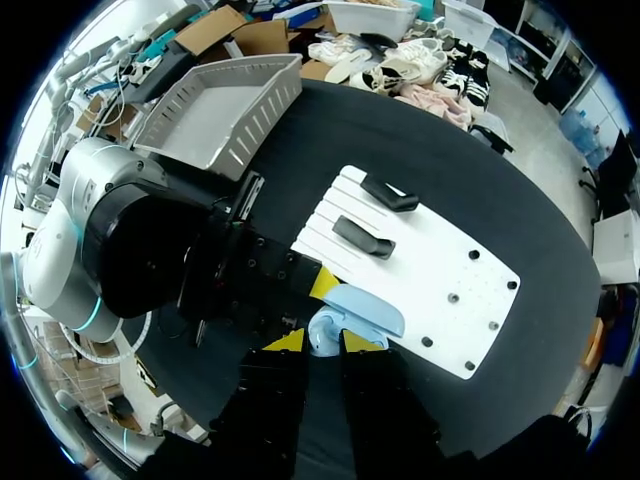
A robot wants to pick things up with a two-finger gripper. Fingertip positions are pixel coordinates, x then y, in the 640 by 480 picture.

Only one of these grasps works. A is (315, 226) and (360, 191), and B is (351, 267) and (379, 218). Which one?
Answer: B

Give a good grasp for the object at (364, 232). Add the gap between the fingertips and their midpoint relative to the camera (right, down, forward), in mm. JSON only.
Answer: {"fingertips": [[352, 256], [371, 224]], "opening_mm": 43, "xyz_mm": [43, -12, 236]}

